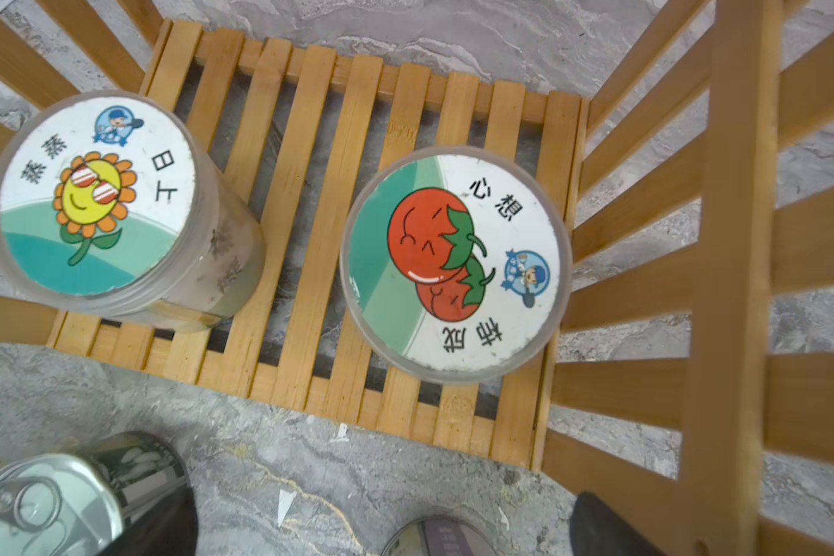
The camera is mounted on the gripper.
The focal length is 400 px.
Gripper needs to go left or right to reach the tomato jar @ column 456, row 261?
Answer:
Pretty sure it's right.
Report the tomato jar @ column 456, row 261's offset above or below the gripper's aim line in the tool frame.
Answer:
It's 3.0 centimetres up.
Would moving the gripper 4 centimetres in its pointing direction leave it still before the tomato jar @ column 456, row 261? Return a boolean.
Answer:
true
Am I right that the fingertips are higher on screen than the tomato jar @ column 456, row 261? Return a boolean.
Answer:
False.
